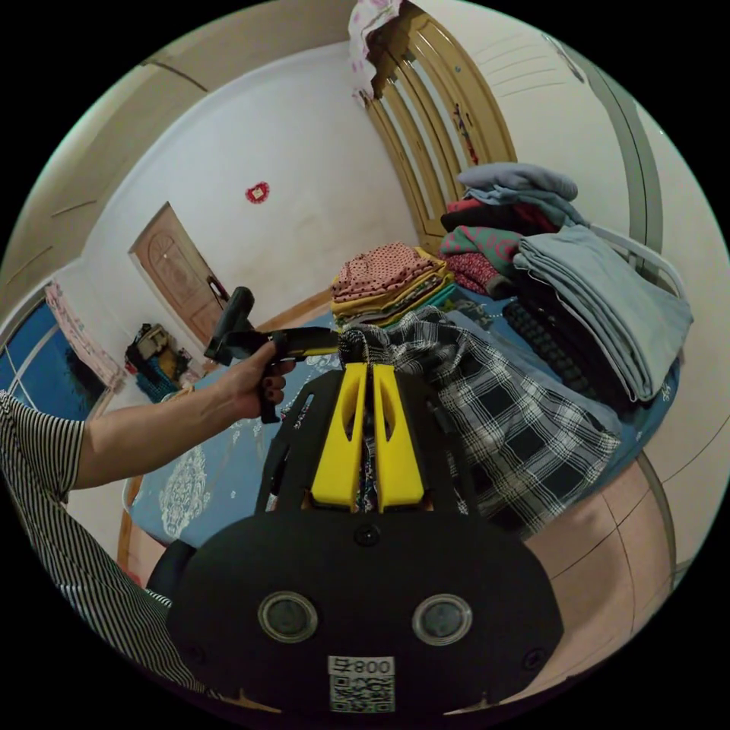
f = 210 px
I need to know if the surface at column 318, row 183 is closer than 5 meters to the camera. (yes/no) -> Yes.
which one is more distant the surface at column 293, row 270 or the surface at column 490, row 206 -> The surface at column 293, row 270.
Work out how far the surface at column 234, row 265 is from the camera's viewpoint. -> 2.83 meters.
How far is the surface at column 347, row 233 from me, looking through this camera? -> 2.98 meters.
